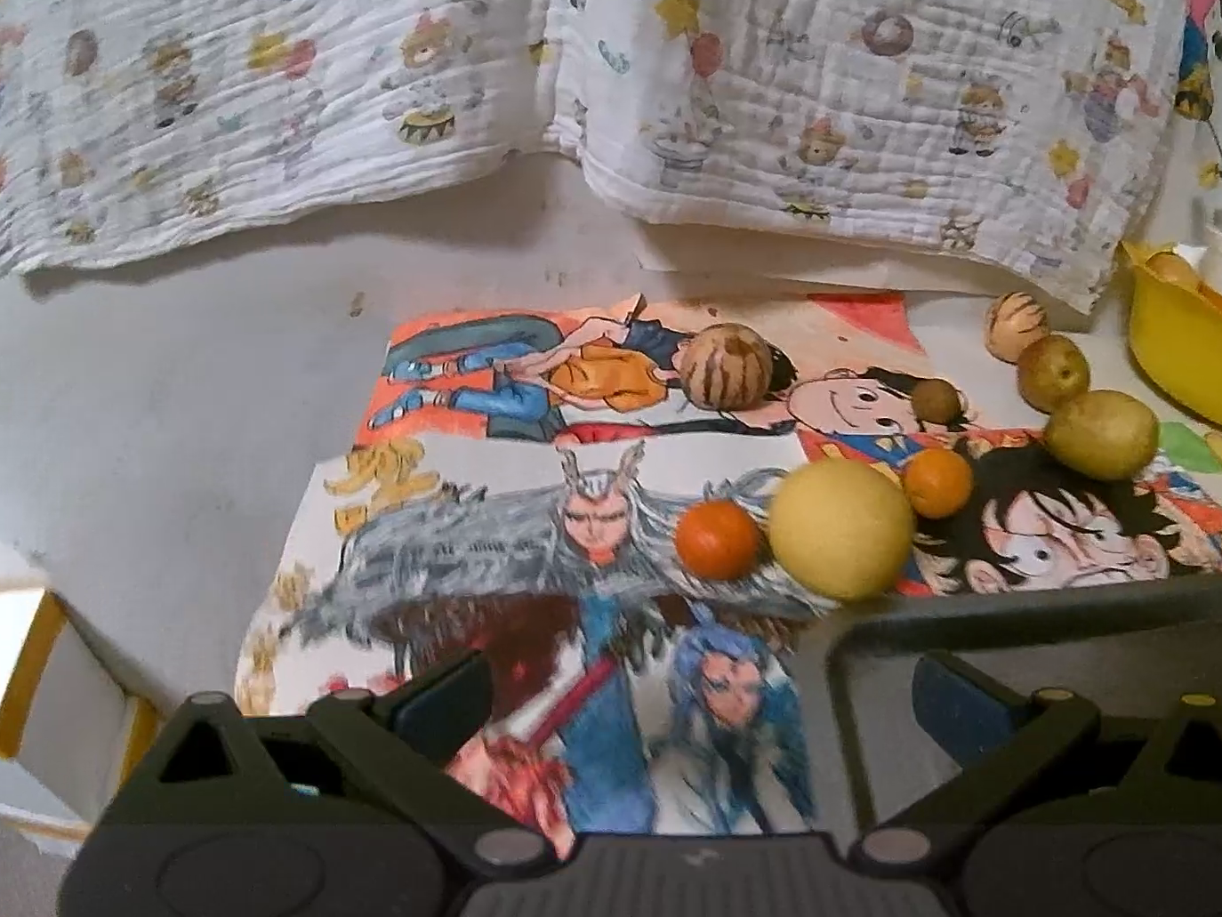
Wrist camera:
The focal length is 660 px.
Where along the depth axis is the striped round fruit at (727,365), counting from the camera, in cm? 35 centimetres
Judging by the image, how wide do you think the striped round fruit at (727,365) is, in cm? 6 centimetres
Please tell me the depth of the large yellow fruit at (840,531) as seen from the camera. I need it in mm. 243 millimetres
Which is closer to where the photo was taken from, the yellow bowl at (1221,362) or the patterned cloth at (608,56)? the patterned cloth
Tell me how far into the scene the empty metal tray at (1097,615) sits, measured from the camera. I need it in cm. 25 centimetres
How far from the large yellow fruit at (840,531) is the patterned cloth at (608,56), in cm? 27 centimetres
